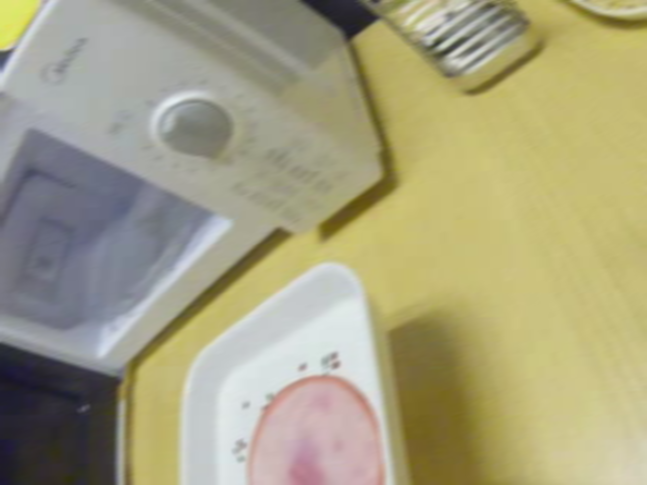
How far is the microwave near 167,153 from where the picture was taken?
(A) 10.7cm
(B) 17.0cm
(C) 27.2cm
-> C
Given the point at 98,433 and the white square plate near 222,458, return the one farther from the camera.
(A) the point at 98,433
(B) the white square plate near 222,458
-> A
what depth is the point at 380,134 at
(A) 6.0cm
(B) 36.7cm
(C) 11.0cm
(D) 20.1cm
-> B
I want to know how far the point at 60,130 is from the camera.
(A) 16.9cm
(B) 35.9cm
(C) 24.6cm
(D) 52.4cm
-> C
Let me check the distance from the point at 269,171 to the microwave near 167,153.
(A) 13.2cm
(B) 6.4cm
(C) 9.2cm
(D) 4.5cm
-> B
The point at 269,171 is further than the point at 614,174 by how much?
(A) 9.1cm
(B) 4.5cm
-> A
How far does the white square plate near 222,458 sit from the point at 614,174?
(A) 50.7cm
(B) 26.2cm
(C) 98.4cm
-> B
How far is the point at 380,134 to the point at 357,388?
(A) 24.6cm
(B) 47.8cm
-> A
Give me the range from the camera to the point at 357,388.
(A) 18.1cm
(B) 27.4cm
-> A
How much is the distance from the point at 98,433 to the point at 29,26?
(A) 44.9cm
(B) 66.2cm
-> A
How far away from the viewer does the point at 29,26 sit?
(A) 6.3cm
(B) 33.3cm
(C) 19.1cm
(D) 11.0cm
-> C
